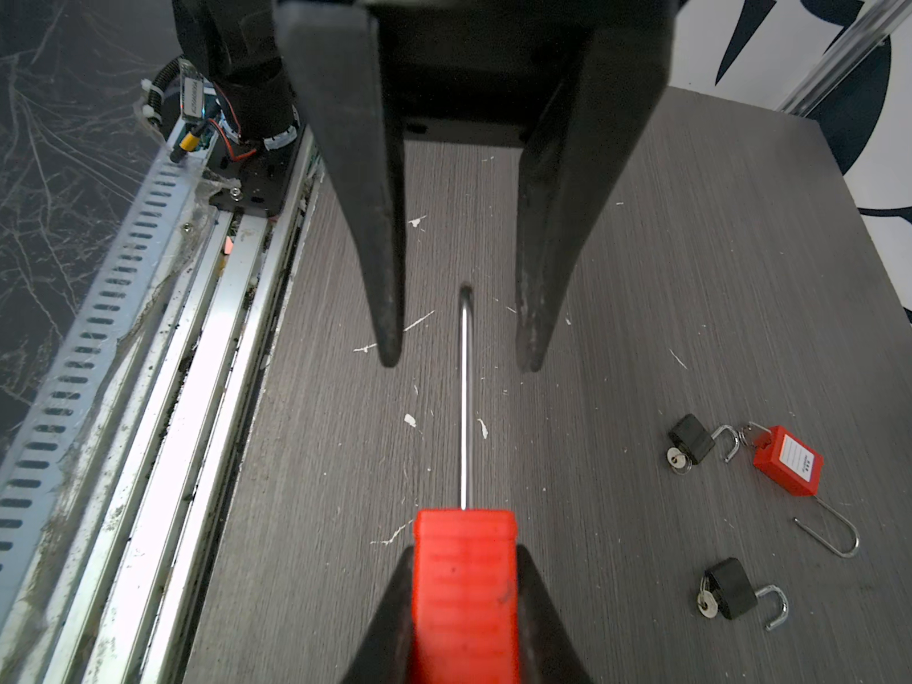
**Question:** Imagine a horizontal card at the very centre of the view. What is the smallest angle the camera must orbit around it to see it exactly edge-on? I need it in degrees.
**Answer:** 64

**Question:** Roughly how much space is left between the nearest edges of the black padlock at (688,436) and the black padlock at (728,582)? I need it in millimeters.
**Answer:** 69

